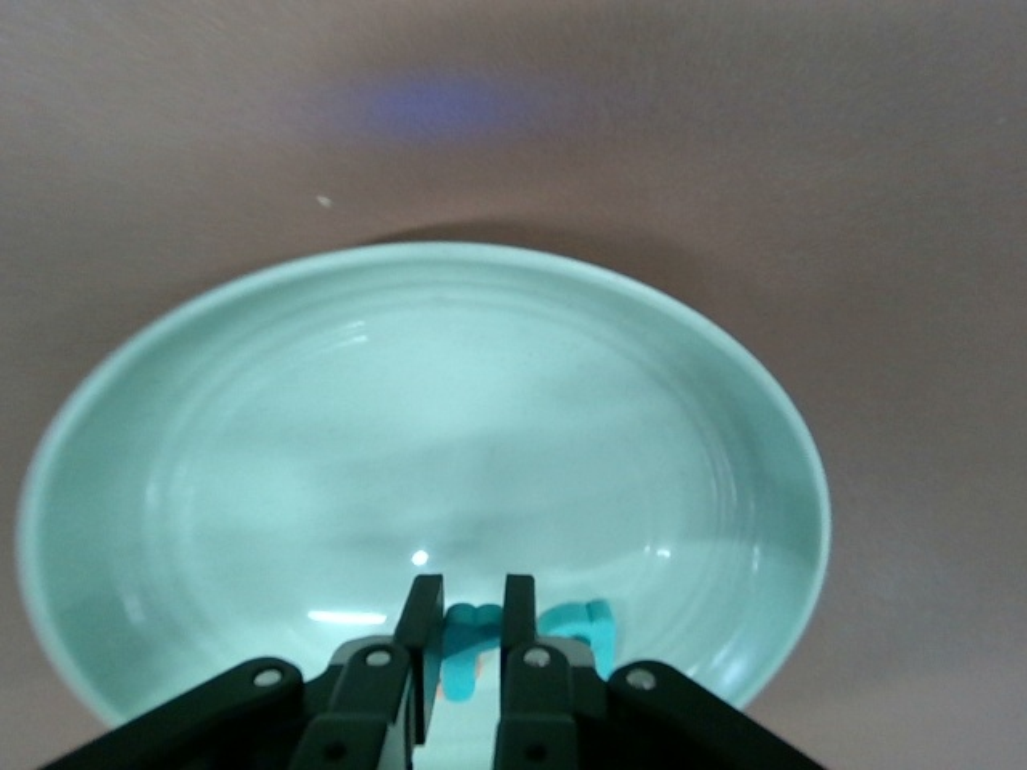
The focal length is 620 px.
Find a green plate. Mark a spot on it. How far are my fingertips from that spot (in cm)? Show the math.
Where the fingertips would meet: at (476, 613), depth ≈ 16.4 cm
Green plate: at (401, 417), depth ≈ 15.6 cm
Forward = object depth − fingertip depth = 15.6 − 16.4 = -0.8 cm
Right of the fingertips ≈ -1.8 cm
Down from the fingertips ≈ -5.2 cm
Distance = √(forward² + right² + down²) = √((-0.8)² + (-1.8)² + (-5.2)²) = 5.6 cm
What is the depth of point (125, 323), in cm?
14.1
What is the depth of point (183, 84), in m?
0.119
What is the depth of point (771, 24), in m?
0.123
